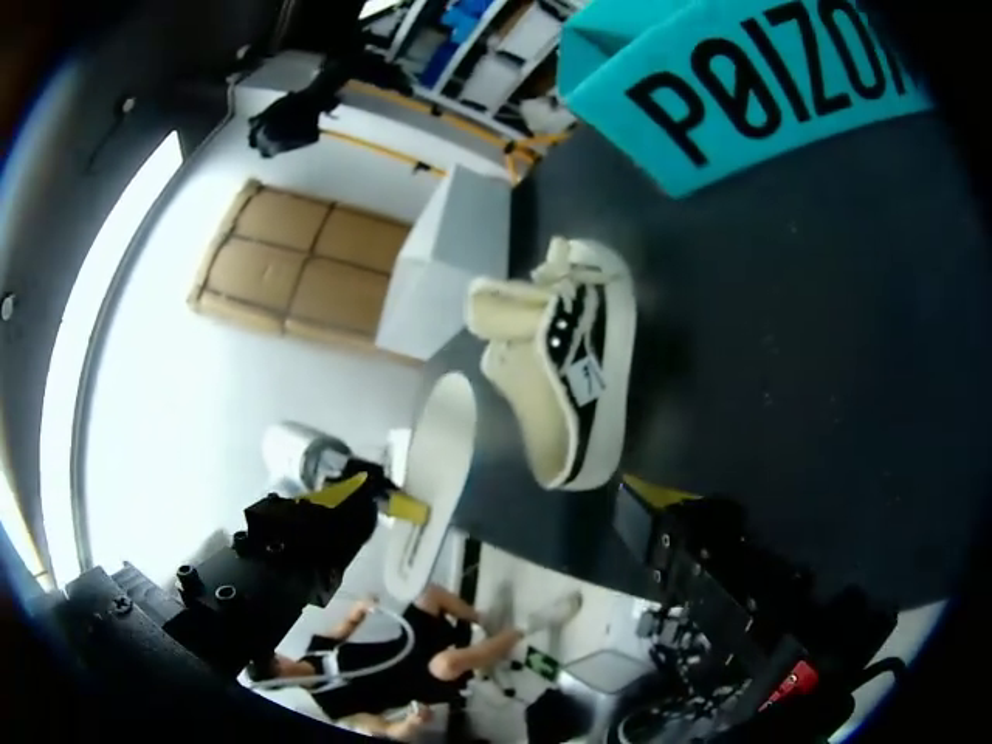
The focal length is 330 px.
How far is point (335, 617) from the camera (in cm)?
119.6
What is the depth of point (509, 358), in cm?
31.0
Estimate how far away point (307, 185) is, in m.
1.560
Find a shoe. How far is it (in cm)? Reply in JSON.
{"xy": [560, 332], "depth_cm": 25.6}
